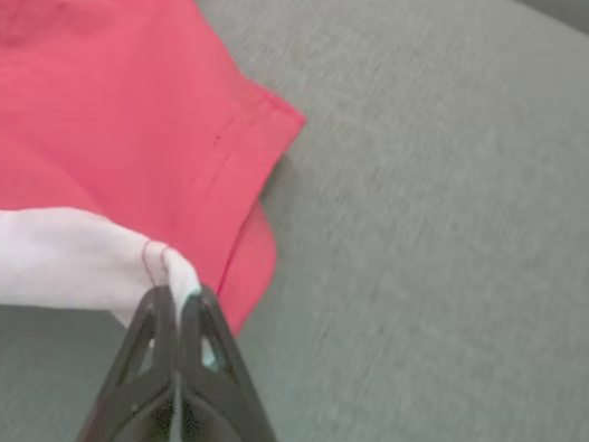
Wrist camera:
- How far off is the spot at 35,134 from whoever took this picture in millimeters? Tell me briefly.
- Around 184 millimeters.
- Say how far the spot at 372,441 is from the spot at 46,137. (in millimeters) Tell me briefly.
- They're about 155 millimeters apart.
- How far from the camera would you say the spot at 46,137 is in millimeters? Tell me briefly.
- Around 185 millimeters.
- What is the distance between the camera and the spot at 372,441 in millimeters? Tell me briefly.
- I'd estimate 192 millimeters.
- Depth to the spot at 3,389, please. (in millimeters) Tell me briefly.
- It's roughly 162 millimeters from the lens.
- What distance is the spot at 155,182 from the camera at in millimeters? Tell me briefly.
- The camera is 185 millimeters from the spot at 155,182.
